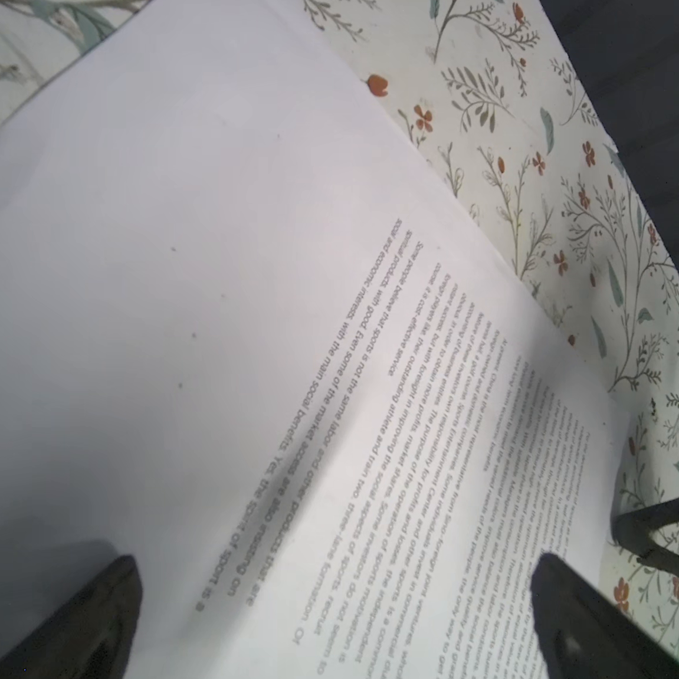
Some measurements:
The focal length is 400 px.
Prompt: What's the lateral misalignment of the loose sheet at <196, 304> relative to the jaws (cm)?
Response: The lateral move that lines the hand up with the loose sheet at <196, 304> is 3.8 centimetres to the left.

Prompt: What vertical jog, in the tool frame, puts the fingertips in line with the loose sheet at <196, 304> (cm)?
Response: In the gripper's frame, the loose sheet at <196, 304> sits relative to its pointing line, up or down, at 4.8 centimetres up.

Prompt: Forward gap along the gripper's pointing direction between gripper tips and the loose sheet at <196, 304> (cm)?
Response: The fingertips would draw level with the loose sheet at <196, 304> after a forward move of 4.7 centimetres.

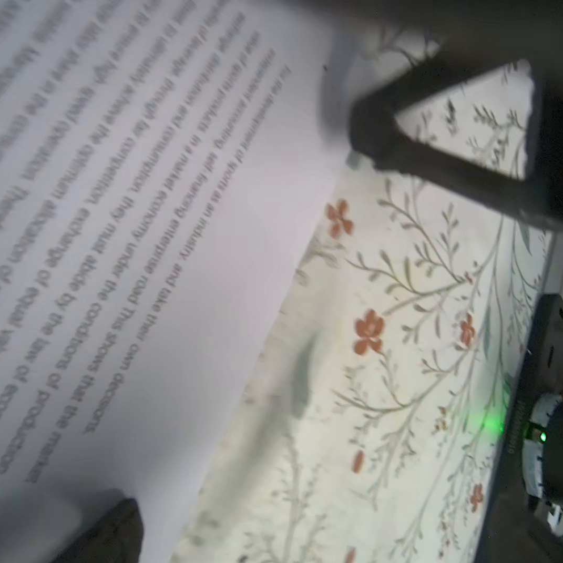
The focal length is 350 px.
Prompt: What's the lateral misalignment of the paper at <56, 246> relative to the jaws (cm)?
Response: The lateral move that lines the hand up with the paper at <56, 246> is 6.2 centimetres to the left.

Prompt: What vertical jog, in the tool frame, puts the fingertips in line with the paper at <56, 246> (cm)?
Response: In the gripper's frame, the paper at <56, 246> sits relative to its pointing line, up or down, at 6.3 centimetres up.

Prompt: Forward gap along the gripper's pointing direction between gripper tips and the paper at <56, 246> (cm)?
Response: The fingertips would draw level with the paper at <56, 246> after a forward move of 2.3 centimetres.

